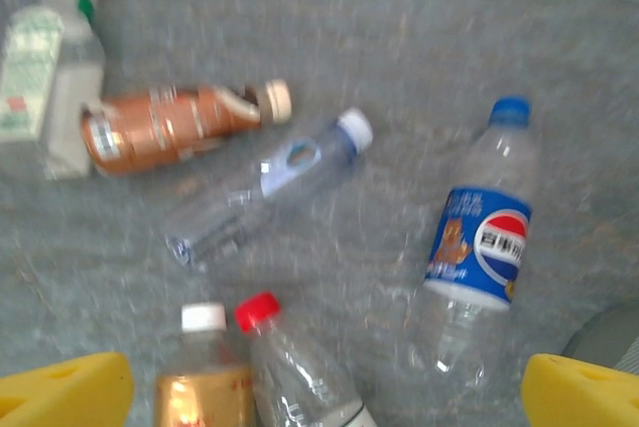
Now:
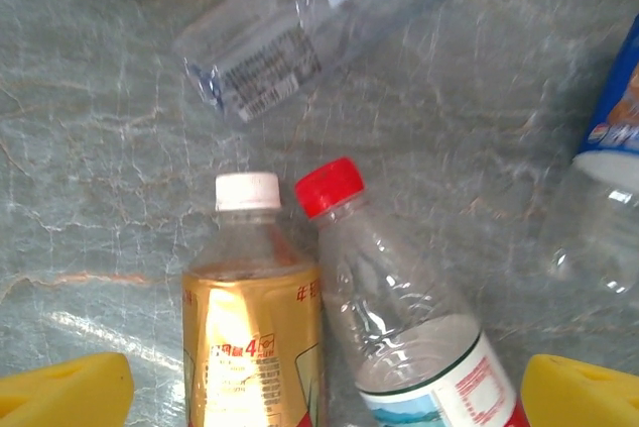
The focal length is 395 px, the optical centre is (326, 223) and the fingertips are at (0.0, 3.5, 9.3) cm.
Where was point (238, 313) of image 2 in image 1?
[189, 399]
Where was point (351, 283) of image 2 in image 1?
[271, 377]
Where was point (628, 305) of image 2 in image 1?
[487, 390]
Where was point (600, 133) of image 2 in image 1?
[430, 268]
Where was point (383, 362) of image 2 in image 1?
out of view
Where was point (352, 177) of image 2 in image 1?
[272, 304]
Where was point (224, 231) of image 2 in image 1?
[186, 345]
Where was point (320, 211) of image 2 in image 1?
[250, 329]
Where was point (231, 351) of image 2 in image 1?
out of view
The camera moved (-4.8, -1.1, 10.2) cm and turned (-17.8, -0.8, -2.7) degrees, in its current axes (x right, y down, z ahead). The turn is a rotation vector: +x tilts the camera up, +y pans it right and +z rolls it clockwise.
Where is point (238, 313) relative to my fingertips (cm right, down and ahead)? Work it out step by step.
Same point in image 1: (189, 399)
Lens distortion: small
Without the rotation = (189, 399) rotated by (17.8, 0.8, 2.7) degrees = (201, 260)
Parallax in y = 260 - 313 = -53 px
Pixels from centre = 260 - 223 = 37 px
Depth = (focal length * move down - pixels from centre * move ahead) / parallax = (395 * (-1.1) - 37 * 10.2) / (-53) = (-434.5 - 377.4) / (-53) = -811.9 / (-53) = 15.3 cm
Right of the camera = (x - centre x) * depth / focal length = (238 - 326) * 15.3 / 395 = -3.4 cm
Down from the camera = (y - centre y) * depth / focal length = (313 - 223) * 15.3 / 395 = 3.5 cm
From the fingertips = (right, down, depth) - fingertips = (-3.4, 3.5, 15.3) - (0.0, 3.5, 9.3) = (-3.4, 0.0, 6.0) cm
Between the fingers? no
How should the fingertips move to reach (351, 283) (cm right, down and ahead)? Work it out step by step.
Same point in image 1: (271, 377)
Lens distortion: small
Without the rotation = (271, 377) rotated by (17.8, 0.8, 2.7) degrees = (276, 245)
Parallax in x = 276 - 351 = -75 px
Pixels from centre = 276 - 326 = -50 px
Depth = (focal length * move right - pixels from centre * move ahead) / parallax = (395 * (-4.8) - (-50) * 10.2) / (-75) = (-1896 - (-510)) / (-75) = -1386 / (-75) = 18.5 cm
Right of the camera = (x - centre x) * depth / focal length = (351 - 326) * 18.5 / 395 = 1.2 cm
Down from the camera = (y - centre y) * depth / focal length = (283 - 223) * 18.5 / 395 = 2.8 cm
From the fingertips = (right, down, depth) - fingertips = (1.2, 2.8, 18.5) - (0.0, 3.5, 9.3) = (1.2, -0.7, 9.2) cm
Between the fingers? no
